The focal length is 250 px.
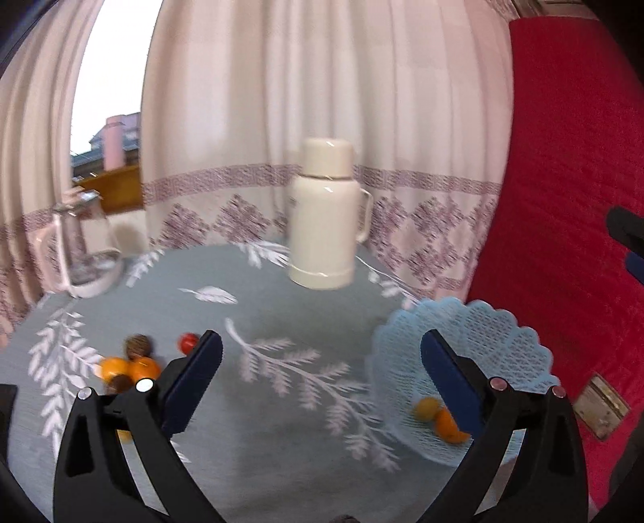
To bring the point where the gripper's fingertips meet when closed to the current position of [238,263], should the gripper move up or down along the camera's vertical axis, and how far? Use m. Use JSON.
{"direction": "up", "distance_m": 0.036}

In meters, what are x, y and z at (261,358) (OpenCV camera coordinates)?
(-0.068, 0.110, 0.270)

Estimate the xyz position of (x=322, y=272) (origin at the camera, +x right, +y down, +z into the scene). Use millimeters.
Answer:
(4, 15, 413)

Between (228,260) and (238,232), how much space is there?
0.137 meters

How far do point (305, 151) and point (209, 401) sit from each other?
1.185 ft

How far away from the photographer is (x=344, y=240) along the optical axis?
404 millimetres

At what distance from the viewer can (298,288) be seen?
420 millimetres

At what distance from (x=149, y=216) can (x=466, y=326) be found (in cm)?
65.9

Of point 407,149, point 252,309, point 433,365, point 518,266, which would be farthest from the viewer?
point 518,266

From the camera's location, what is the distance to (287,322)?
1.094 feet

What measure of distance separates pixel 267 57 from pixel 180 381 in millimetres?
654

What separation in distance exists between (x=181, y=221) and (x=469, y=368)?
25.01 inches

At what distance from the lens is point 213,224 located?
58.3 centimetres

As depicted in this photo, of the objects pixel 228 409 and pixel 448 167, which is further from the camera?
pixel 448 167

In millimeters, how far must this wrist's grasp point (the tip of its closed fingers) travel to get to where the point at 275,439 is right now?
138

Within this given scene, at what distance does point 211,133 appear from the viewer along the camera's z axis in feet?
1.602

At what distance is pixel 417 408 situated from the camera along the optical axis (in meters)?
0.195

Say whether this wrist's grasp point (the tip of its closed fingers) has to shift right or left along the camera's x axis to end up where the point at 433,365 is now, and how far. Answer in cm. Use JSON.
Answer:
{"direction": "right", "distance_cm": 5.0}

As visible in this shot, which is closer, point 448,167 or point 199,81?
point 199,81

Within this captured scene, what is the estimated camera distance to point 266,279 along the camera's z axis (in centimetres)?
43.4

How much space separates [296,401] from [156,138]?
22.66 inches

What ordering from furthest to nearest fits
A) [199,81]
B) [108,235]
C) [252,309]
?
[108,235] → [199,81] → [252,309]

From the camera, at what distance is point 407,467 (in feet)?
0.494

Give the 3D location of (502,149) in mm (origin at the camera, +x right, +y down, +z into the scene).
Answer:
(790, -495, 765)

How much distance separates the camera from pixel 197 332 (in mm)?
295

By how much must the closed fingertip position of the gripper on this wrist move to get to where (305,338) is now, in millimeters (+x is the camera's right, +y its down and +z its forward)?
(-18, 60, 177)

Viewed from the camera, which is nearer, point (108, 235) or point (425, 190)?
point (108, 235)
